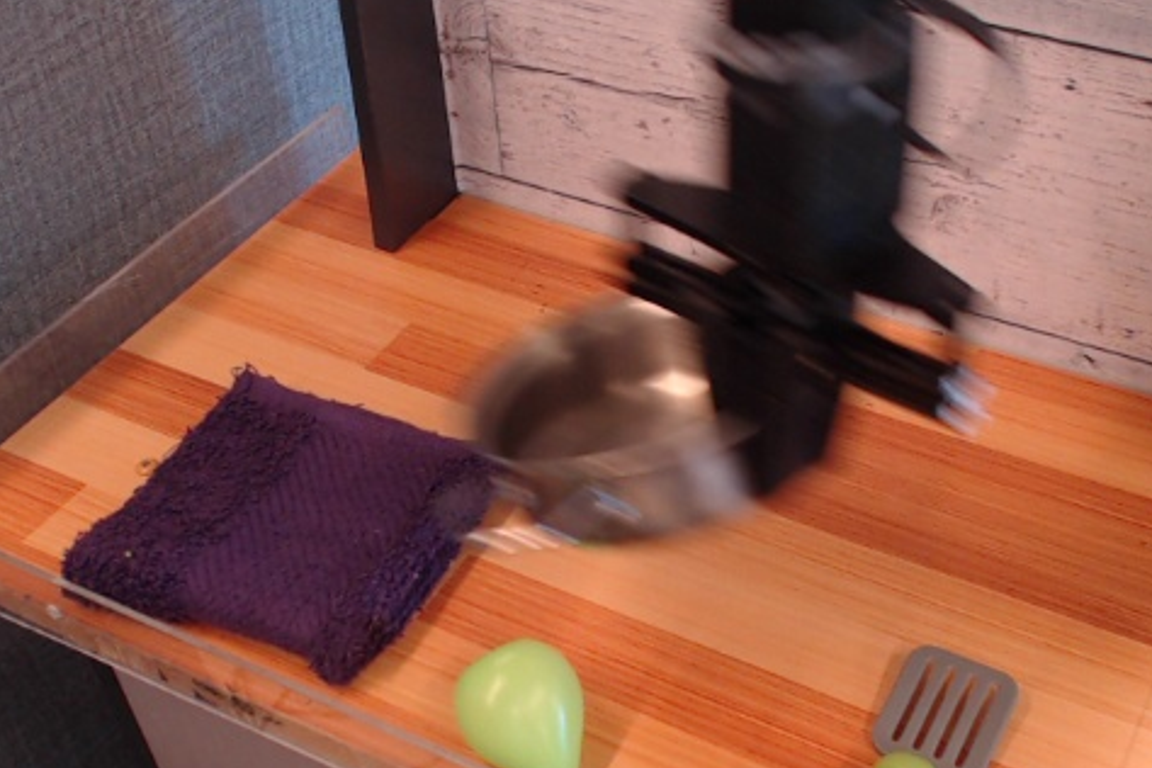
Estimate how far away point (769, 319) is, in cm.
36.2
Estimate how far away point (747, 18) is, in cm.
32.2
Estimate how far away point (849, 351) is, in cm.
34.9
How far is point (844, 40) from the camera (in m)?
0.32
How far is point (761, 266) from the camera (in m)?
0.35
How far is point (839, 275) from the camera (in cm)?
33.7
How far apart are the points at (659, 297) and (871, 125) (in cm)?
7.3
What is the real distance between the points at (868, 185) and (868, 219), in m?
0.009
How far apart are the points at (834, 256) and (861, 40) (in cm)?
4.9
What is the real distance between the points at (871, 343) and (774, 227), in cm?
3.6
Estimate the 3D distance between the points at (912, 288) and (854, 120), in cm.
4.0
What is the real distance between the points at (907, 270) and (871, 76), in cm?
4.5
